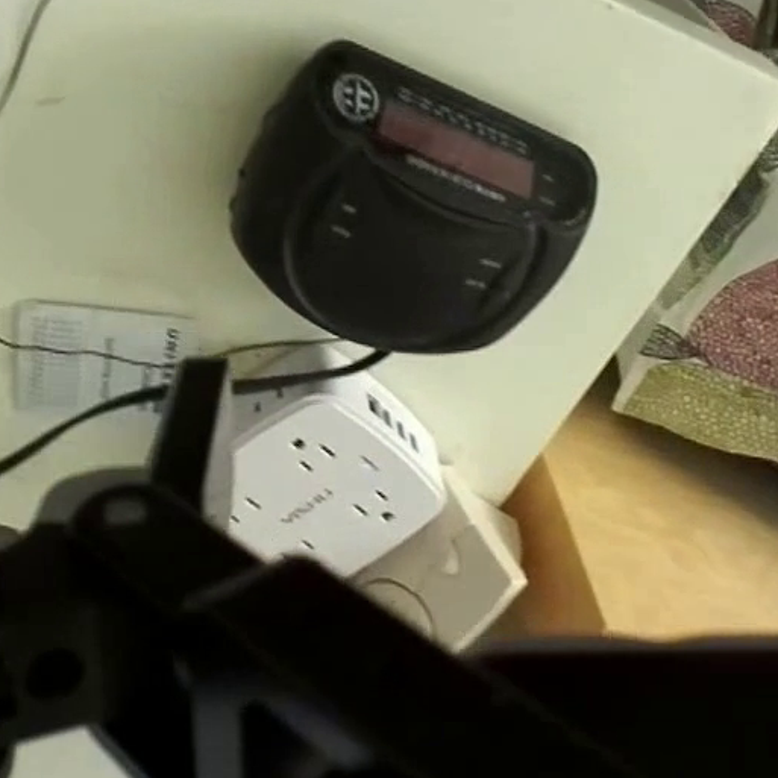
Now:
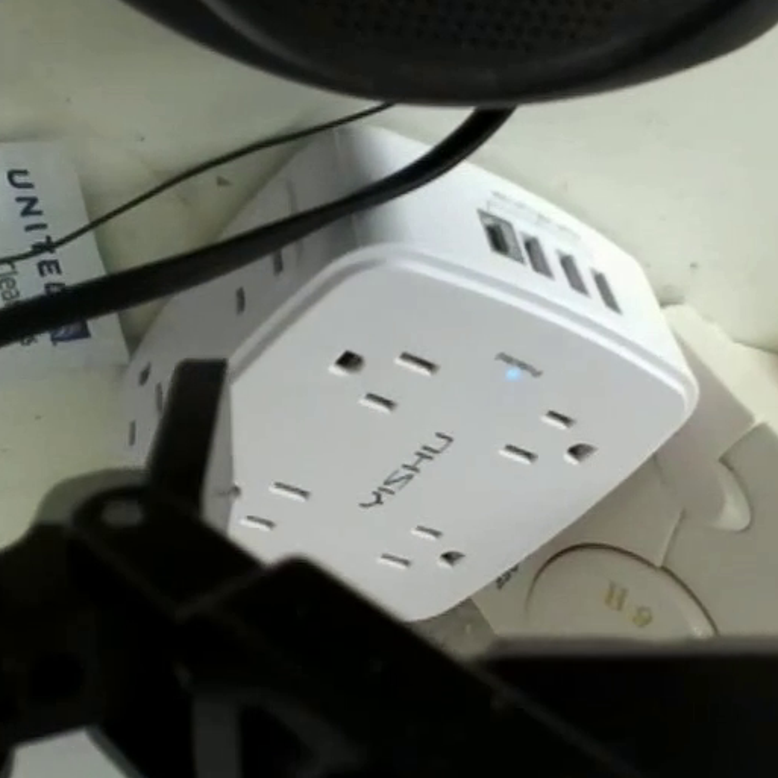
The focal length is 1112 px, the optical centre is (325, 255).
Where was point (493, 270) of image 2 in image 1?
[369, 418]
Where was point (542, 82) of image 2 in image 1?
[403, 346]
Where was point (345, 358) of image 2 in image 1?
[297, 441]
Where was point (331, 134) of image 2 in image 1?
[311, 346]
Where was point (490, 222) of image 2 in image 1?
[371, 399]
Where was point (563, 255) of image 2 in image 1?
[398, 422]
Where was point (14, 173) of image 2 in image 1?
[171, 330]
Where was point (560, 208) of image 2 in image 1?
[402, 403]
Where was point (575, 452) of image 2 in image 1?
[385, 516]
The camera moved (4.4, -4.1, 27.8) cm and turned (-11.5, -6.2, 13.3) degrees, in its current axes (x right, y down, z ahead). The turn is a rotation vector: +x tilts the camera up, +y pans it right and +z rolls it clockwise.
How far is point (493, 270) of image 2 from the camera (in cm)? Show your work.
In image 1: (369, 418)
Lens distortion: small
Without the rotation = (369, 418) rotated by (11.5, 6.2, -13.3) degrees = (500, 167)
Disparity in y = 167 − 270 = -103 px
Pixels from centre = 167 − 255 = -88 px
Depth = (focal length × move down − pixels from centre × move ahead) ÷ disparity = (1112 × (-4.1) − (-88) × 27.8) ÷ (-103) = (-4559.2 − (-2446.4)) ÷ (-103) = -2112.8 ÷ (-103) = 20.5 cm
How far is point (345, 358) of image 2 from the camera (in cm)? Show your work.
In image 1: (297, 441)
Lens distortion: small
Without the rotation = (297, 441) rotated by (11.5, 6.2, -13.3) degrees = (434, 206)
Disparity in y = 206 − 358 = -152 px
Pixels from centre = 206 − 255 = -49 px
Depth = (focal length × move down − pixels from centre × move ahead) ÷ disparity = (1112 × (-4.1) − (-49) × 27.8) ÷ (-152) = (-4559.2 − (-1362.2)) ÷ (-152) = -3197 ÷ (-152) = 21.0 cm
